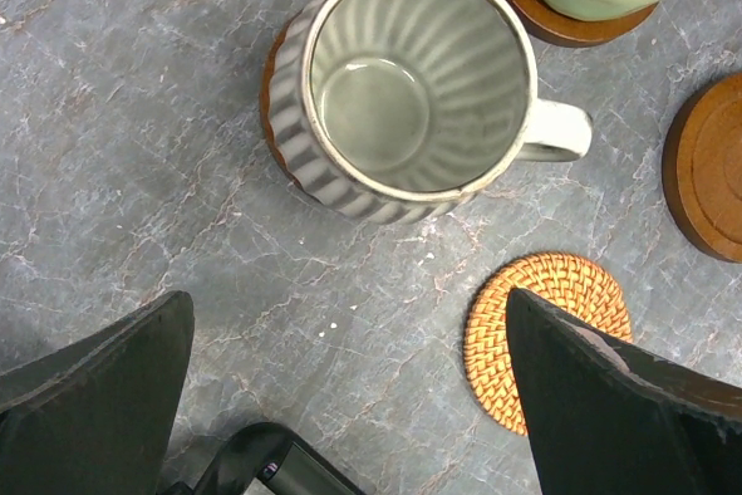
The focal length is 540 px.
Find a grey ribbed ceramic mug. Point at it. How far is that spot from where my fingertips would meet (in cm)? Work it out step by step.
Where the fingertips would meet: at (346, 303), depth: about 14.9 cm
Grey ribbed ceramic mug: at (406, 108), depth: about 26.4 cm
Ahead = object depth - fingertip depth = 26.4 - 14.9 = 11.5 cm
Right of the fingertips: about 2.7 cm
Down from the fingertips: about -8.0 cm
Distance = sqrt(ahead^2 + right^2 + down^2) = sqrt(11.5^2 + 2.7^2 + (-8.0)^2) = 14.3 cm
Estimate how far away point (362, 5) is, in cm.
22.3
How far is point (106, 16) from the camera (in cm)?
25.0
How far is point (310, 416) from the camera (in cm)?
27.2
